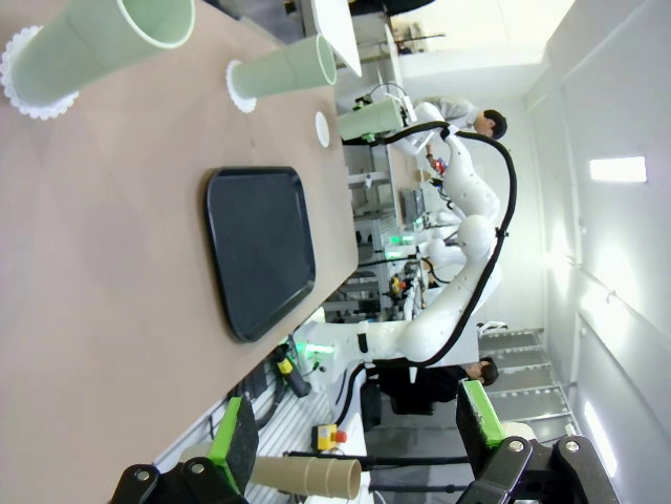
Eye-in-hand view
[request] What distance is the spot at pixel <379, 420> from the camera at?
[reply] around 257 cm
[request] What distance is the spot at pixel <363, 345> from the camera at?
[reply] around 107 cm
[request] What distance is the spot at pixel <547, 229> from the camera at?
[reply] around 456 cm
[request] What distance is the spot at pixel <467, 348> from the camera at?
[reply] around 237 cm
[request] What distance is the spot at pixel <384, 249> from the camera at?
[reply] around 271 cm
